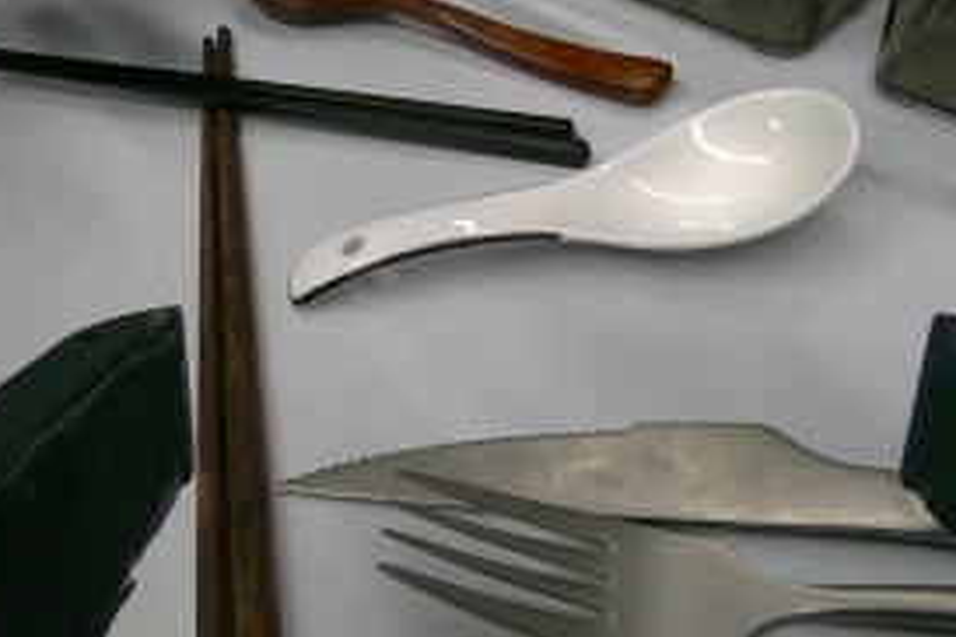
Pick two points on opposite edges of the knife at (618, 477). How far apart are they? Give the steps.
Real span ≈ 1.6 cm
Endpoints: (616, 515), (621, 432)
Span in pixels = √((621 - 616)² + (515 - 432)²) = 83 px
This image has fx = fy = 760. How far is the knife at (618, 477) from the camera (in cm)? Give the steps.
Distance = focal length · real span / span in pixels = 760 · 1.6 / 83 = 14.7 cm
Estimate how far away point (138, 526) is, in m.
0.07
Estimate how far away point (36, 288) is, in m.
0.21
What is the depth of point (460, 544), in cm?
14.0
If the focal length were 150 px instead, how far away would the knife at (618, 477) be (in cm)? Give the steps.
Distance = focal length · real span / span in pixels = 150 · 1.6 / 83 = 2.9 cm
